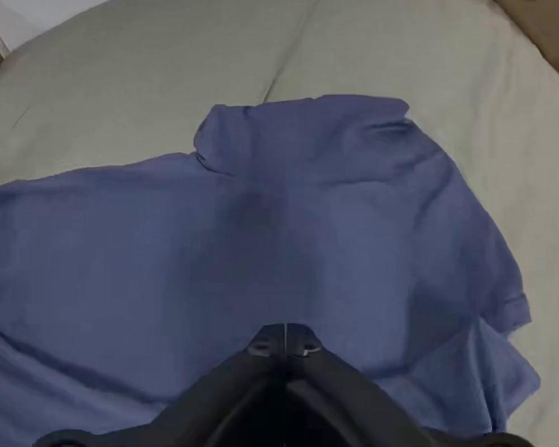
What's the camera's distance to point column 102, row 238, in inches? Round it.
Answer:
10 inches.
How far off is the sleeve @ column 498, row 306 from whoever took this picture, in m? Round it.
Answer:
0.17 meters.
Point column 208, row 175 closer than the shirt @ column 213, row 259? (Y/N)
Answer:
N.
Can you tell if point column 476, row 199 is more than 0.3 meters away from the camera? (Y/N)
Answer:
N.
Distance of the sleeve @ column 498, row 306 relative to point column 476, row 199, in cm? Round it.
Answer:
8 centimeters.
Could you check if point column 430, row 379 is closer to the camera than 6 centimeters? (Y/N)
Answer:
N.
